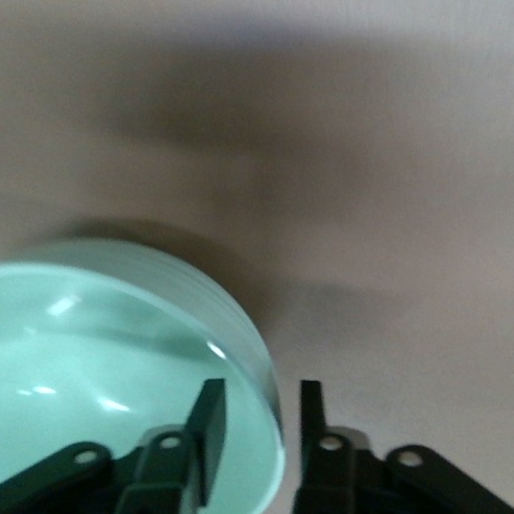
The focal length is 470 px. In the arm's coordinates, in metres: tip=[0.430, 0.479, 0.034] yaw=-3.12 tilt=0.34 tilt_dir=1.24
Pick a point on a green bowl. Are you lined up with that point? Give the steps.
Green bowl: pixel (56, 345)
Going straight down, the gripper lands at: (264, 407)
Offset right in the image ≈ -0.088 m
Offset up in the image ≈ 0.006 m
Image right, in the arm's axes = (cos(yaw), sin(yaw)) = (cos(-3.12), sin(-3.12)) = (-1.000, -0.022)
Image up, in the arm's axes = (-sin(yaw), cos(yaw)) = (0.022, -1.000)
Move = offset right · image right + offset up · image up = -0.088 · (-1.000, -0.022) + 0.006 · (0.022, -1.000) = (0.088, -0.004) m
Goal = tip + move = (0.430, 0.479) + (0.088, -0.004) = (0.518, 0.475) m
Length of the move = √(0.088² + (-0.004)²) = 0.088 m
Lined up (within 0.02 m)? 0.088 ≥ 0.02, so no
